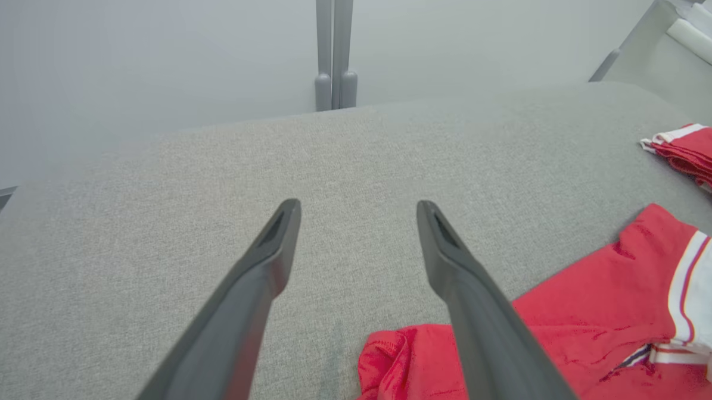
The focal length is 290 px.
[request] From this vantage point, how far off is the point at x=490, y=72? In inches, please.
[reply] Around 33.6 in.
[request] i need the depth for the point at x=437, y=163
In inches, please.
[reply] I'd estimate 14.3 in.
[request] Can you tell how far the point at x=319, y=192 is from the camera? In inches, please.
[reply] That's 12.7 in.
[request] Find the depth of the point at x=74, y=124. In inches, please.
[reply] Approximately 23.0 in.
[request] Find the distance between the point at x=560, y=62 and the camera. In inches, please.
[reply] Estimated at 35.7 in.
